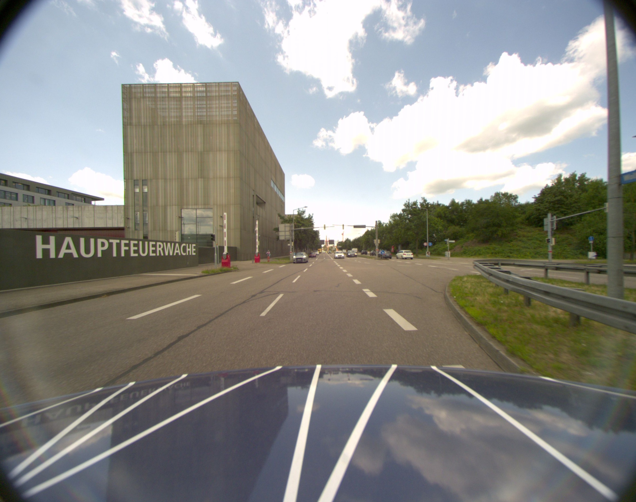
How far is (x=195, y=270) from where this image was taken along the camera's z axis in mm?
18509

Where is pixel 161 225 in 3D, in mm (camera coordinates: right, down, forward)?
(-24110, -4228, 34018)

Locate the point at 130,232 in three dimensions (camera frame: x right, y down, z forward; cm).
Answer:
(-2884, -322, 3417)

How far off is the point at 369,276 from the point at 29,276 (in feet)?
52.8

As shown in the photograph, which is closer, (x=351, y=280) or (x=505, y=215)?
(x=351, y=280)

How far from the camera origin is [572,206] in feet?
132

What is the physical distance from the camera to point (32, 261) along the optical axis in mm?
9627

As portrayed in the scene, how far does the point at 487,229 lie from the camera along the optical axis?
4333 cm

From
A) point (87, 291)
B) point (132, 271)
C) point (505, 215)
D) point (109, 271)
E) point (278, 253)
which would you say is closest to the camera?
point (87, 291)

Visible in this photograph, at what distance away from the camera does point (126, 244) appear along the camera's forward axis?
1422 centimetres

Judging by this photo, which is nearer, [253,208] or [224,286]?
[224,286]

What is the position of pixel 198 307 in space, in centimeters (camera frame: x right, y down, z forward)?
(-382, 171, 708)

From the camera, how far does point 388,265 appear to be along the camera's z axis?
2289 cm

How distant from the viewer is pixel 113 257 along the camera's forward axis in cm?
1338

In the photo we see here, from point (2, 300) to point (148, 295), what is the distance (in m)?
4.29

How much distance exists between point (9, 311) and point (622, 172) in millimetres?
14801

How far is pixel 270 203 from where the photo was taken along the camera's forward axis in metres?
52.6

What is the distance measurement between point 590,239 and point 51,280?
5141 centimetres

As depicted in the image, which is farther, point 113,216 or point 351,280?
point 113,216

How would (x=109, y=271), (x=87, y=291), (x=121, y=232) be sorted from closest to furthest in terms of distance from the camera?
(x=87, y=291) → (x=109, y=271) → (x=121, y=232)

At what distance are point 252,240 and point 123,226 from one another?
62.8 feet

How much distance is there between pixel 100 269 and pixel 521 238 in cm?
5774

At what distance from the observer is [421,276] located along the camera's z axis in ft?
43.3
